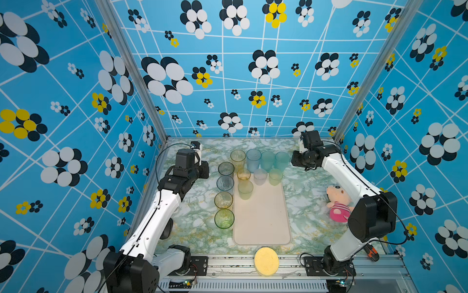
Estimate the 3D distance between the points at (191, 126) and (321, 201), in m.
0.908
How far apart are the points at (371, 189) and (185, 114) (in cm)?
100.3
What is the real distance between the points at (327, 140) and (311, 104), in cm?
30.3
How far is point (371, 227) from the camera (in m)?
0.457
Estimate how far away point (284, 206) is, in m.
0.917
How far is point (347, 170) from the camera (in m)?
0.537
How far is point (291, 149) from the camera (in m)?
1.156
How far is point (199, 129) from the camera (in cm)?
122.1
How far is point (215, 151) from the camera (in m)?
1.162
